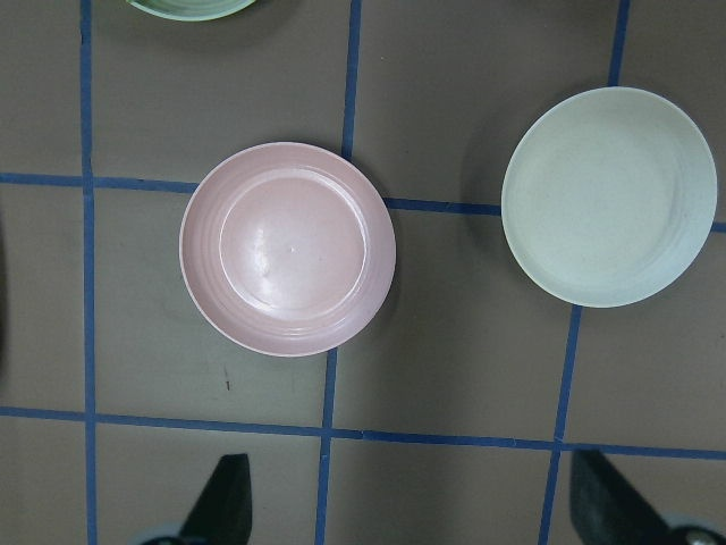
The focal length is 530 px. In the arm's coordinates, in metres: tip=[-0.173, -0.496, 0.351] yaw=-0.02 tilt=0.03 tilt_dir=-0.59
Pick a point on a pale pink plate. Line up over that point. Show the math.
Pale pink plate: at (288, 243)
Spot straight below the gripper: (373, 287)
Gap right in the image: about -0.081 m
Gap up in the image: about 0.043 m
Image right, in the arm's axes = (cos(yaw), sin(yaw)) = (cos(-0.02), sin(-0.02)) = (1.000, -0.020)
Image up, in the arm's axes = (-sin(yaw), cos(yaw)) = (0.020, 1.000)
Move = gap right * image right + gap up * image up = -0.081 * (1.000, -0.020) + 0.043 * (0.020, 1.000) = (-0.080, 0.045) m
Target = tip + move = (-0.173, -0.496) + (-0.080, 0.045) = (-0.253, -0.451) m
Distance to move = sqrt((-0.080)^2 + 0.045^2) = 0.092 m
Lined up before moving (within 0.02 m)? 0.092 >= 0.02, so no
